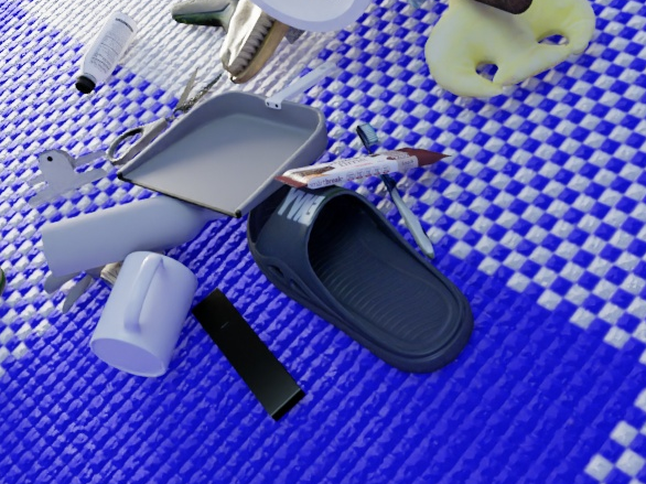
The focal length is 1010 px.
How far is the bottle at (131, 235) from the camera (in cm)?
97.5
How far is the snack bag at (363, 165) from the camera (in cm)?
93.1
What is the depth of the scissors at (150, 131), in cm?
114.5
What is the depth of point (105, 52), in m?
1.238
